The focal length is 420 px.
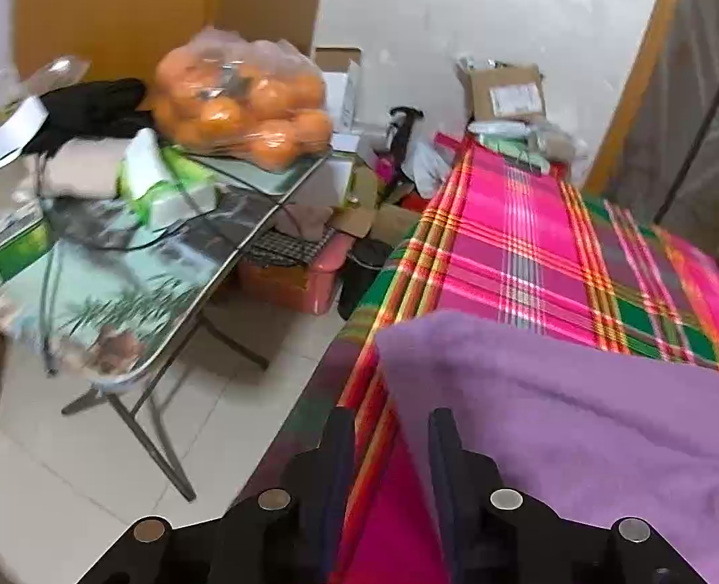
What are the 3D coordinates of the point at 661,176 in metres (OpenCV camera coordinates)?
(1.165, -0.471, 1.272)

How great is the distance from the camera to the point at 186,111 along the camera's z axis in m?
0.55

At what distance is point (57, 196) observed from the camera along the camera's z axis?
48.4 centimetres

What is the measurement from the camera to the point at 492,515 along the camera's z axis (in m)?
0.07

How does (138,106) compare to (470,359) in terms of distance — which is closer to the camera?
(470,359)

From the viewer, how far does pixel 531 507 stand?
2.80 inches

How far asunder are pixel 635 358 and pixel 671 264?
234 millimetres

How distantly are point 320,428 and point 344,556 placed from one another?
5.9 cm

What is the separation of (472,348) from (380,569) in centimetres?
11.6

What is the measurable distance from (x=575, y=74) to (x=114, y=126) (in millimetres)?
1153

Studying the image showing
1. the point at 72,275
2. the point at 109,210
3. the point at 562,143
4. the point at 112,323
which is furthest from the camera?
the point at 562,143

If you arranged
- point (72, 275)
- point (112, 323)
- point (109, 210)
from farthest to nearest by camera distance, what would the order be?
1. point (109, 210)
2. point (72, 275)
3. point (112, 323)

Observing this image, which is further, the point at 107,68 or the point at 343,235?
the point at 343,235

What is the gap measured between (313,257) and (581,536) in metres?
1.02

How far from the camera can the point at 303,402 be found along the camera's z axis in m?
0.19

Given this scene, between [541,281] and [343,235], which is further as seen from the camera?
[343,235]

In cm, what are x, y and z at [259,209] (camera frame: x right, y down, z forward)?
(-13.4, -11.1, 54.1)

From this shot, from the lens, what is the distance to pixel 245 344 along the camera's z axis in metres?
1.08

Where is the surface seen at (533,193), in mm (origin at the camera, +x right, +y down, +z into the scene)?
(190, -112, 425)

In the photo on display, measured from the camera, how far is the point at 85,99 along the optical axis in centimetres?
47.1

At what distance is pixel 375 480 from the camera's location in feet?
0.54

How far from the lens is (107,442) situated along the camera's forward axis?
802 millimetres

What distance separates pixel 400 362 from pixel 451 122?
1.18m
